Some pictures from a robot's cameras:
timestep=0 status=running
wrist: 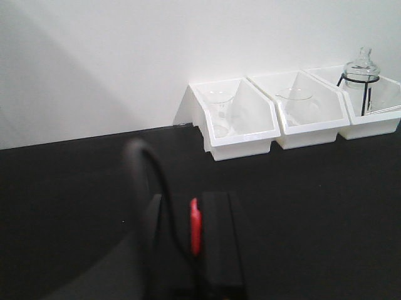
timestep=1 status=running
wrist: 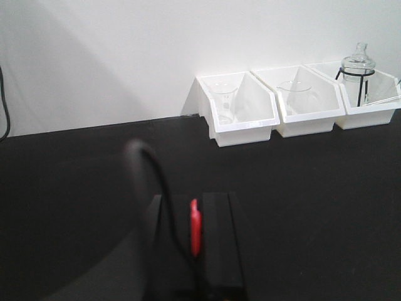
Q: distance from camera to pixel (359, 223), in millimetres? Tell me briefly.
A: Depth: 504 mm.
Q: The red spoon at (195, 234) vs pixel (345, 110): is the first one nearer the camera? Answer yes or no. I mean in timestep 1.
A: Yes.
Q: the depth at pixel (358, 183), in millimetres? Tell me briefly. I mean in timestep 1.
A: 594 mm, roughly.
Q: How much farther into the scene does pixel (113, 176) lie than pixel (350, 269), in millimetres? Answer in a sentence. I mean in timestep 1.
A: Depth difference is 226 mm.
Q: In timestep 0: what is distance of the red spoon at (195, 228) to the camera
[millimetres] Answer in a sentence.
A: The red spoon at (195, 228) sits about 95 mm away.
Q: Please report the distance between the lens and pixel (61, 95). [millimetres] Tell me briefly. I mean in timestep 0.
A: About 749 mm.
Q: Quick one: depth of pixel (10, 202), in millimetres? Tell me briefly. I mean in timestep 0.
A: 599 mm from the camera.
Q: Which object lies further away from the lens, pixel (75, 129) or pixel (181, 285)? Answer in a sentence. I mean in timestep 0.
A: Pixel (75, 129) is the farther one.
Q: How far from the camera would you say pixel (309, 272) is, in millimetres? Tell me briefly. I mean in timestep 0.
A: Roughly 428 mm.
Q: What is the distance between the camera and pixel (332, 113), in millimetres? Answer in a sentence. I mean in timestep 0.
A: It's 707 mm away.
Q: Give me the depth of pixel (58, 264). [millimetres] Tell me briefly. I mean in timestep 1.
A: Estimated at 467 mm.
